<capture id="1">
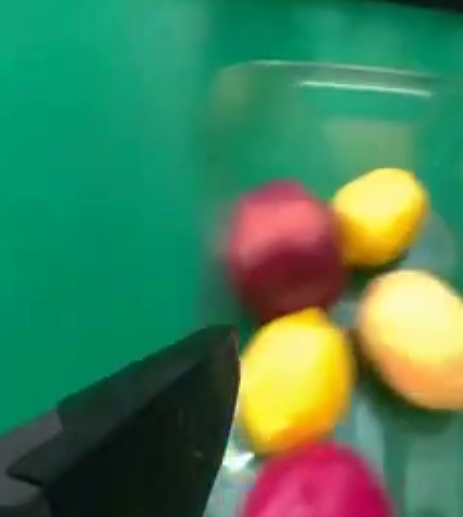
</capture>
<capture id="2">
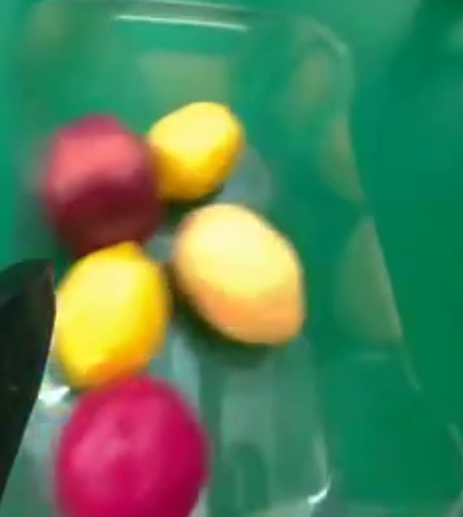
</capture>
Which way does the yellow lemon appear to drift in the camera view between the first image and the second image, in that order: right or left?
left
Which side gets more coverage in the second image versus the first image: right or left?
right
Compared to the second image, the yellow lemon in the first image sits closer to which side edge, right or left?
right
